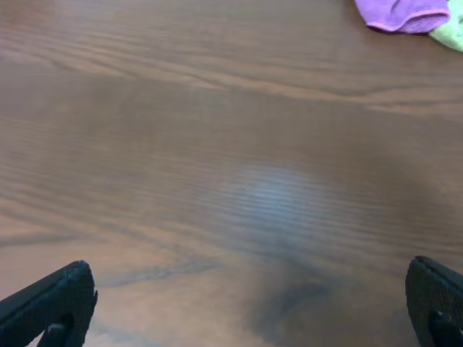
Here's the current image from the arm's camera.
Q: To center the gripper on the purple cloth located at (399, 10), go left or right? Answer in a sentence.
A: Relative to my fingers, the purple cloth located at (399, 10) is on my right.
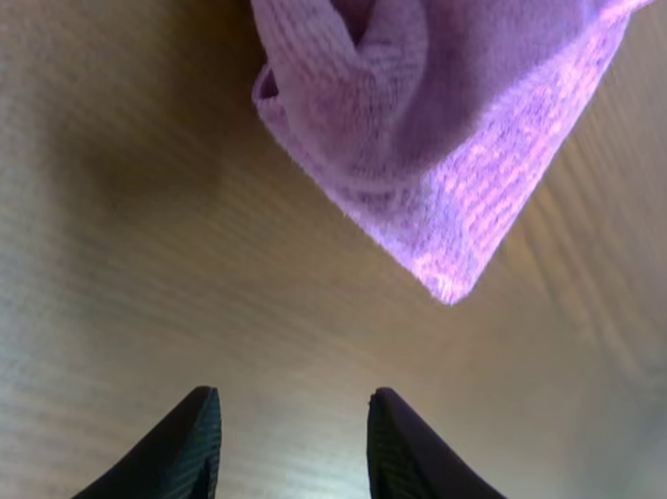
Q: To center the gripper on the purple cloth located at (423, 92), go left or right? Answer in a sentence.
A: Relative to my fingers, the purple cloth located at (423, 92) is on my right.
